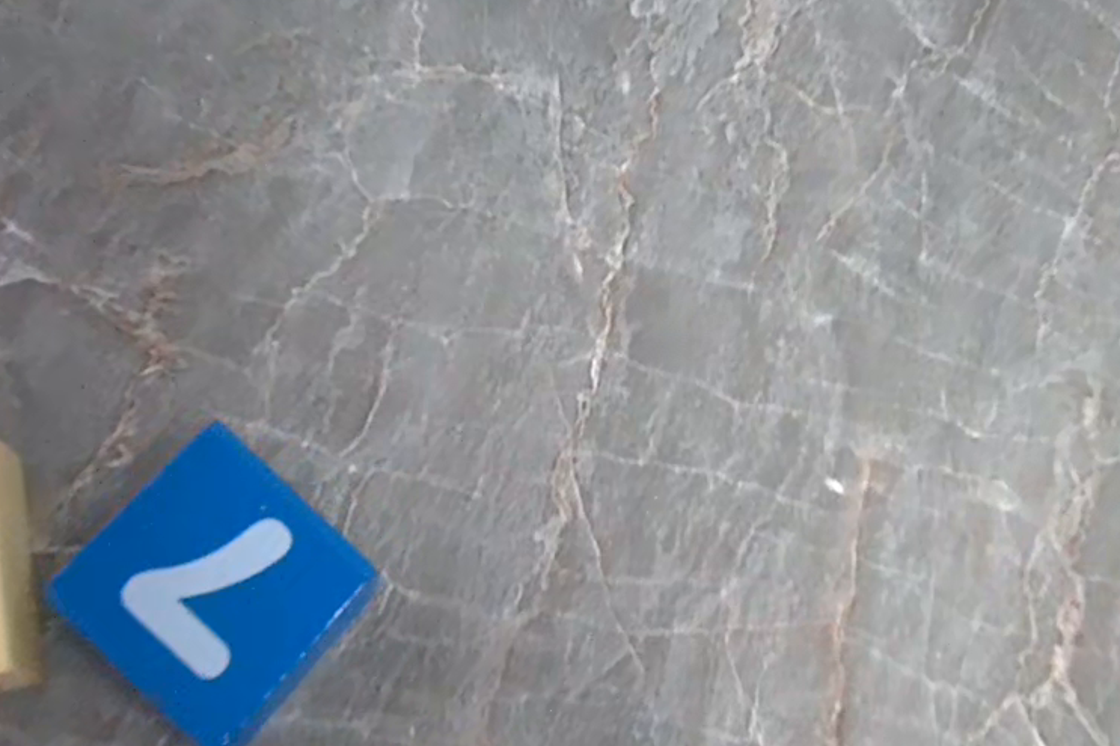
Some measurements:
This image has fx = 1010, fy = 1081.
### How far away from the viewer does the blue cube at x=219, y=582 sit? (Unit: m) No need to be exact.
It's 0.13 m away.

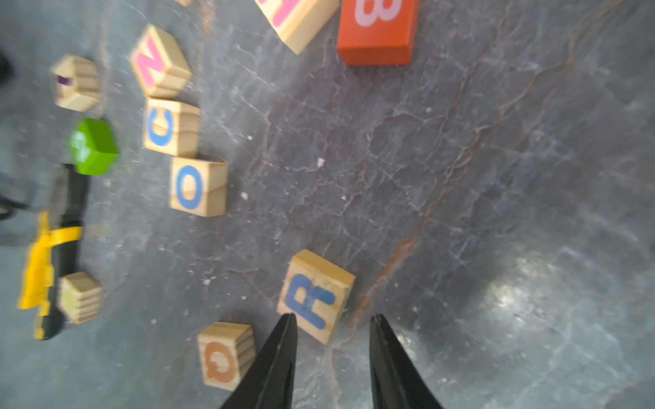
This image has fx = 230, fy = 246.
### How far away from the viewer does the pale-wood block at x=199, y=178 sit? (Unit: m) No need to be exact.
It's 0.13 m away.

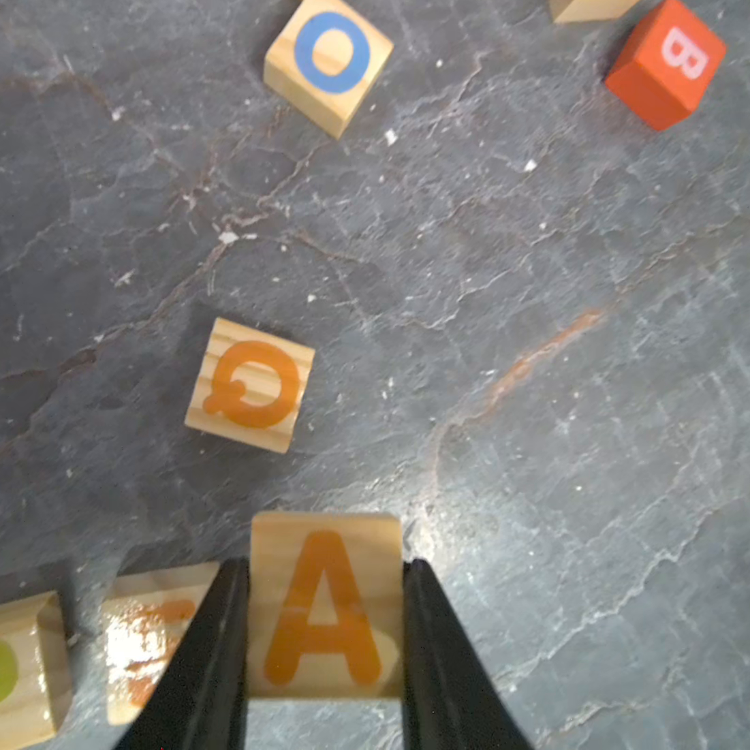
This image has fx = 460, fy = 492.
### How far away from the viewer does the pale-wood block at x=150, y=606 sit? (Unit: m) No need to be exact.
It's 0.12 m away.

